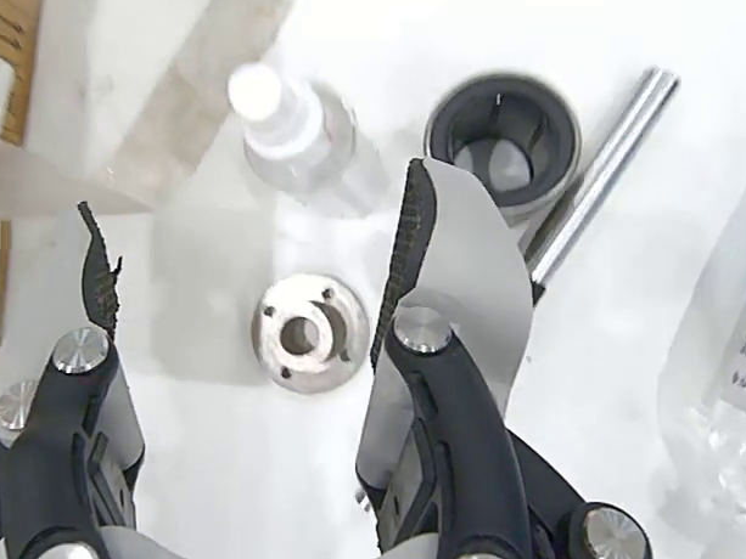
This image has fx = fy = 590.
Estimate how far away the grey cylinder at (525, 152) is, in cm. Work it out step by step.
Actual size ≈ 5.2 cm
Endpoints: (452, 91), (570, 189)
Size in pixels = √((570 − 452)² + (189 − 91)²) = 153 px
Distance from the camera = focal length × actual size / size in pixels = 590 × 5.2 / 153 = 20.1 cm
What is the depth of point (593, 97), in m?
0.25
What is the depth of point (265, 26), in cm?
30.7
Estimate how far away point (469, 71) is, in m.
0.27
